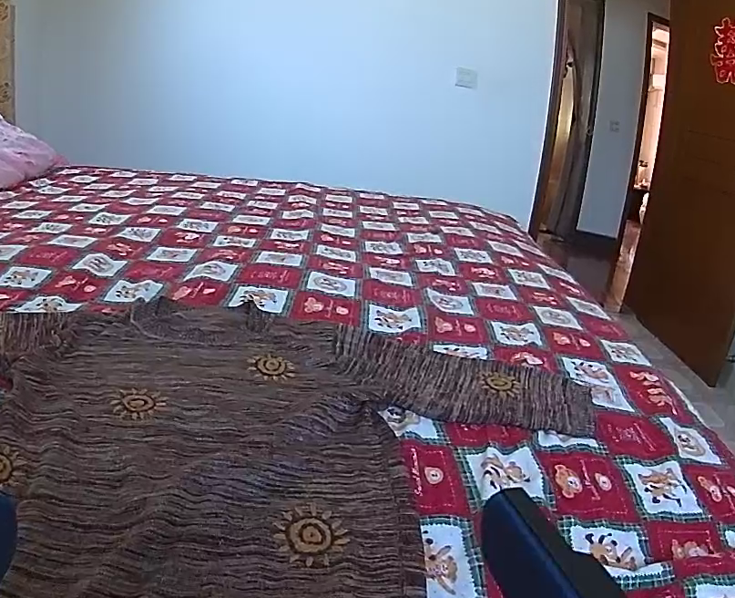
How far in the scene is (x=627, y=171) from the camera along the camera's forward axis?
4359 mm

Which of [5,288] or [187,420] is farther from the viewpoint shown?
[5,288]

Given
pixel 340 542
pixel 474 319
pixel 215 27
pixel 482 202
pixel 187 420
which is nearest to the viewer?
pixel 340 542

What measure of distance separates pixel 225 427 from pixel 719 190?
8.763 feet

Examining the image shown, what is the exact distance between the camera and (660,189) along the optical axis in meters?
2.854

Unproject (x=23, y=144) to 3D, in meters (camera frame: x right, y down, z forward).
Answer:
(-1.057, -0.511, 1.472)

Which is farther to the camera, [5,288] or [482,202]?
[482,202]

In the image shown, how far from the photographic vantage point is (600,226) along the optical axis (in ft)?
14.688

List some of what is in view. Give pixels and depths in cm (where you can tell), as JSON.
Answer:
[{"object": "brown wooden door", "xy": [713, 156], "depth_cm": 232.0}, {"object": "red paper ornament", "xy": [730, 52]}]

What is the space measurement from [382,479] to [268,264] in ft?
1.776

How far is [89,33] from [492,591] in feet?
8.979

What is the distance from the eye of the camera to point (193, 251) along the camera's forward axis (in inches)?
38.80

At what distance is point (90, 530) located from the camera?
1.148ft

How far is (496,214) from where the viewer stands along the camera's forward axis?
5.553ft

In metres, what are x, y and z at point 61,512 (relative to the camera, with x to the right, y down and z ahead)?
(-0.226, 0.163, 0.354)

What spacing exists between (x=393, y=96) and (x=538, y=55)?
30.50 inches

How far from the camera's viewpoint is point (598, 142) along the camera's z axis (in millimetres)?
4256

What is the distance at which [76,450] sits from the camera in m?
0.413
